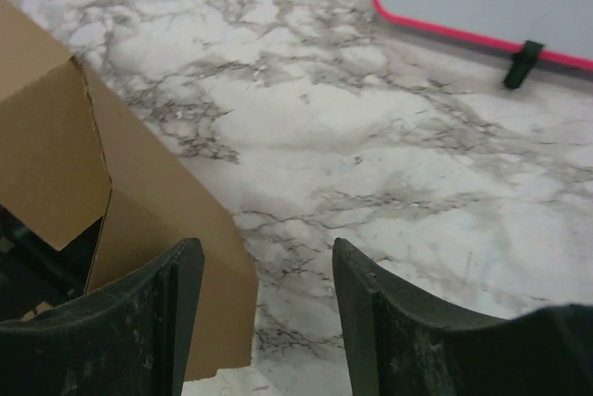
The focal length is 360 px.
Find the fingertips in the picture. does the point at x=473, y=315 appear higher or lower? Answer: lower
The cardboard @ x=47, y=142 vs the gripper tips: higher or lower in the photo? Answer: higher
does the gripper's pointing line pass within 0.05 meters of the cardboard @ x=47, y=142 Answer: nope
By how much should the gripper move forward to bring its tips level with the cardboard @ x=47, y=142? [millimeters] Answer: 29 millimeters
